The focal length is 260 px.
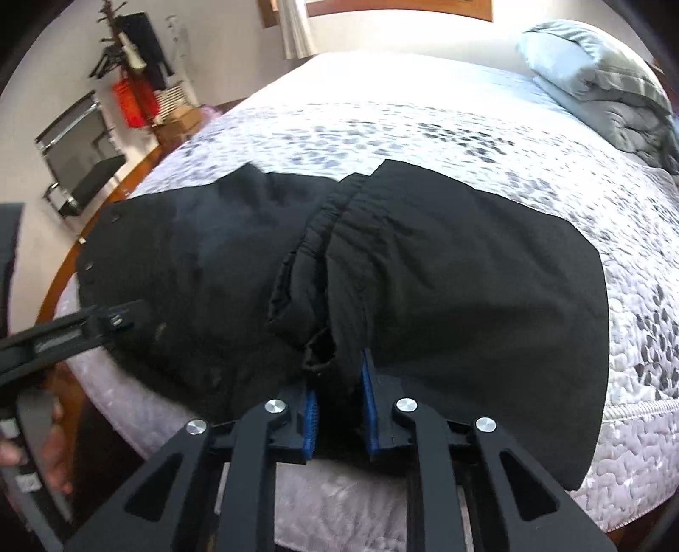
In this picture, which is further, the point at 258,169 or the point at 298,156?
the point at 298,156

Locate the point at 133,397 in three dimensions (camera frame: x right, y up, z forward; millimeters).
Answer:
(-210, -111, 187)

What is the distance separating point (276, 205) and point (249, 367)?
14.3 cm

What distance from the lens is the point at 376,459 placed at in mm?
63

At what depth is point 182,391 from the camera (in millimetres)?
168

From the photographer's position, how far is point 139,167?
5.053ft

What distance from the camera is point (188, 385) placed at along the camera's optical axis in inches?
6.30

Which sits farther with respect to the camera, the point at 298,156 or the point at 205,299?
the point at 298,156

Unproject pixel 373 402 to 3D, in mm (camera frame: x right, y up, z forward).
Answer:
(12, -38, 81)

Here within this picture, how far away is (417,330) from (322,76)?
41.10 inches

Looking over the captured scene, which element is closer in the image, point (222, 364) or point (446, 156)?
point (222, 364)

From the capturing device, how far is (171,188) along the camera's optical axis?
386 millimetres

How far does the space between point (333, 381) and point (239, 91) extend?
2696 millimetres

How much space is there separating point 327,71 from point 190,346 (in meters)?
1.136

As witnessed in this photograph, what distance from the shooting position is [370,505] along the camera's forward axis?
0.420 ft

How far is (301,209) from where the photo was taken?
215 millimetres

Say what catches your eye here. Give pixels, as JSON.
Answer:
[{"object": "grey folded duvet", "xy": [602, 85]}, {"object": "ribbed cuff folds", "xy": [314, 263]}, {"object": "pants", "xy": [467, 276]}]

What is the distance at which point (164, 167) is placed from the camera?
1.548ft
